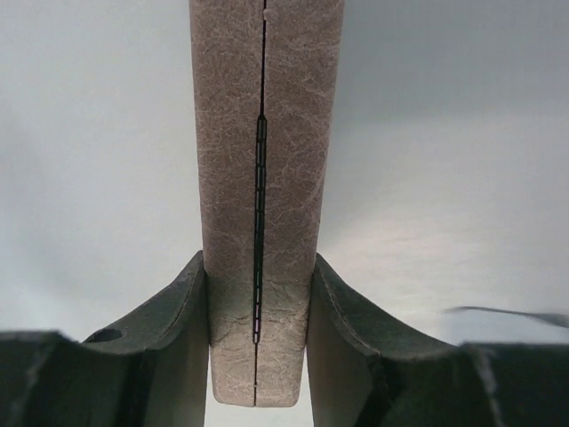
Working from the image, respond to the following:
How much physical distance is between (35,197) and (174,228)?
0.433 ft

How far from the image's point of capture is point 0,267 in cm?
37.9

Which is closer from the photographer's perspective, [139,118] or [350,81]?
[350,81]

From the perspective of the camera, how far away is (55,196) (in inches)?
10.86

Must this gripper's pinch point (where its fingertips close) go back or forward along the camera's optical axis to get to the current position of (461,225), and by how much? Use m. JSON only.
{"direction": "forward", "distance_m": 0.023}

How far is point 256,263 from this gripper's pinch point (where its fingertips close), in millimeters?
36

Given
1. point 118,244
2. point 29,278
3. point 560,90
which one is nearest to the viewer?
point 560,90

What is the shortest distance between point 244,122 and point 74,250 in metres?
0.273

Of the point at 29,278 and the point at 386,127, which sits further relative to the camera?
the point at 29,278

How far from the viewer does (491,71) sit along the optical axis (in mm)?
138

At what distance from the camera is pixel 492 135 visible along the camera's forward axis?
0.487 ft

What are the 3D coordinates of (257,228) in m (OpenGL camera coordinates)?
(-0.008, -0.004, -0.107)

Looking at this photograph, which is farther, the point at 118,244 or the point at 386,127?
the point at 118,244

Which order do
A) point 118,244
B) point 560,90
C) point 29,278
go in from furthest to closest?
point 29,278 > point 118,244 > point 560,90

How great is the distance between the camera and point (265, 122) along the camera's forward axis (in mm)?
93

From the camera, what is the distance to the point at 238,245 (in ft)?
0.360

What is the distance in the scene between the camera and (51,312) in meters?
0.390

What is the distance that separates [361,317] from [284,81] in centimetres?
5.6

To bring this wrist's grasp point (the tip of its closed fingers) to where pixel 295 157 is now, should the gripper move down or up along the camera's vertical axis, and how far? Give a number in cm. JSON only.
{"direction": "up", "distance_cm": 3.1}

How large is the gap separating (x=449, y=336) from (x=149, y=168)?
0.192 meters

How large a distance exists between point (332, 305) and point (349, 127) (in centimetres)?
9.8

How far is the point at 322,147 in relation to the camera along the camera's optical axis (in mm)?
97

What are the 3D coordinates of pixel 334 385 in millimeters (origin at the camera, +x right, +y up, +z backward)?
(10, -36, -80)

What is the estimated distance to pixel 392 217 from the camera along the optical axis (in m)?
0.182

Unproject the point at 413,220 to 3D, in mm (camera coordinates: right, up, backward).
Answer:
(59, -3, -179)

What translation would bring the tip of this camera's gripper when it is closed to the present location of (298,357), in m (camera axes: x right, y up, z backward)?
(0.014, -0.031, 0.020)

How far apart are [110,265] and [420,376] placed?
295mm
